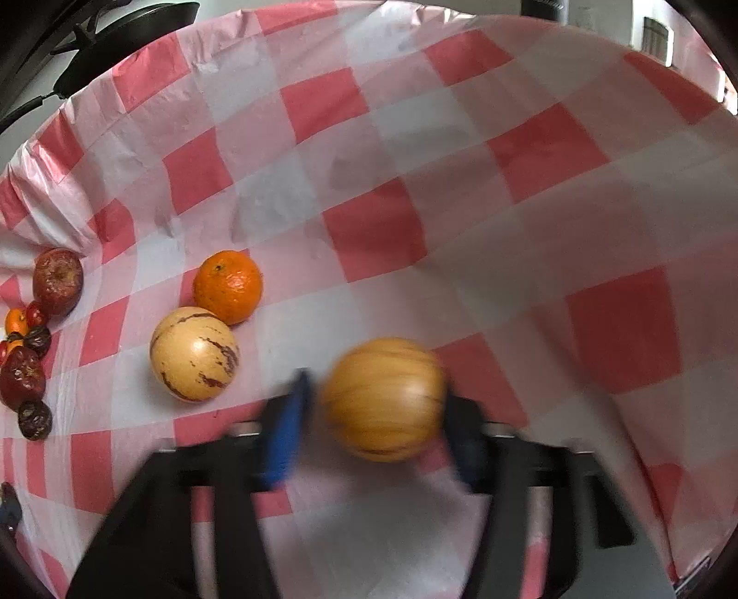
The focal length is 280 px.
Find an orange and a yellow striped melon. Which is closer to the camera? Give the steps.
Orange: at (228, 286), depth ≈ 13.0 cm
Yellow striped melon: at (385, 398), depth ≈ 8.4 cm
Compare the depths: 8.4 < 13.0
Closer: yellow striped melon
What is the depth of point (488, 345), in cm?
13.7
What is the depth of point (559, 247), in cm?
11.2
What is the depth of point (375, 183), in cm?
16.8
